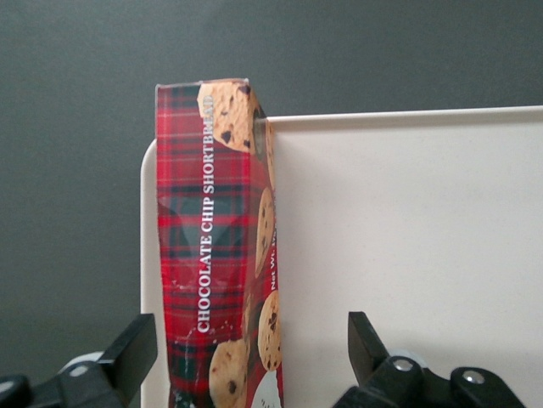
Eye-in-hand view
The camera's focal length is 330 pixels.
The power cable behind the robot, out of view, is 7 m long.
<question>hey which is further back, the box seen at <215, 247> or the spot at pixel <483, 73></question>
<answer>The spot at pixel <483, 73></answer>
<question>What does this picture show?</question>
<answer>A red tartan box of chocolate chip shortbread stands in front of a gripper, over a white tray on a dark surface.</answer>
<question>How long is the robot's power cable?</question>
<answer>7 m</answer>
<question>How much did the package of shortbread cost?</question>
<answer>Can't tell from the photo.</answer>
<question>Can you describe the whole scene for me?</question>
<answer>A tall red plaid box with pictures of cookies on it is at the left side of a white tray with a raised rim. The surface around the tray is dark grey-green. Two black gripper fingers with visible screws reach in from the bottom corners.</answer>
<question>What distance is there between the box seen at <215, 247> and the tray seen at <406, 238>?</question>
<answer>Approximately 0.132 m</answer>
<question>Could you estimate how far the tray seen at <406, 238> is from the camera?</question>
<answer>Approximately 0.206 m</answer>
